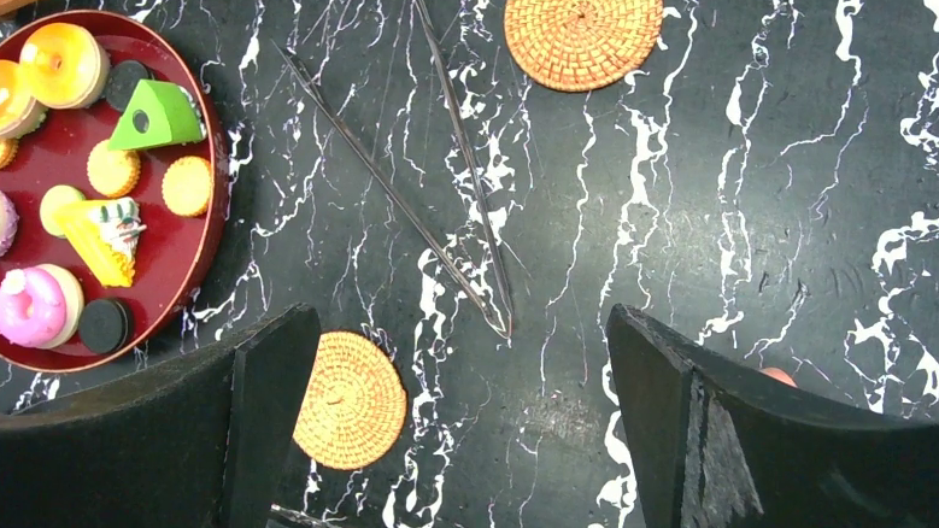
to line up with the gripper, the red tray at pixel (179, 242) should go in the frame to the right.
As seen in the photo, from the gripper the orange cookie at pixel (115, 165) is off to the left.
